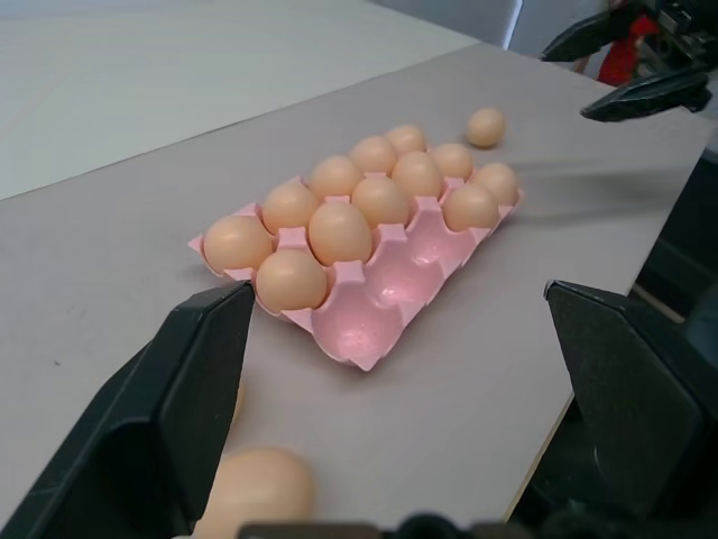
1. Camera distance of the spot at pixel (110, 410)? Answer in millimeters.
61 mm
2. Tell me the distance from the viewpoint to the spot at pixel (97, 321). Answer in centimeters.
24.3 cm
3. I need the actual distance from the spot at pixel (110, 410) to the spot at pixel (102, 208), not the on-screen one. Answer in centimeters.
30.1 cm
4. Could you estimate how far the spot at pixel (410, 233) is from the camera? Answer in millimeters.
300 mm
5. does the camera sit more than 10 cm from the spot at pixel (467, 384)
yes
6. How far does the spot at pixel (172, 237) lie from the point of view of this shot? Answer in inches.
11.9 in
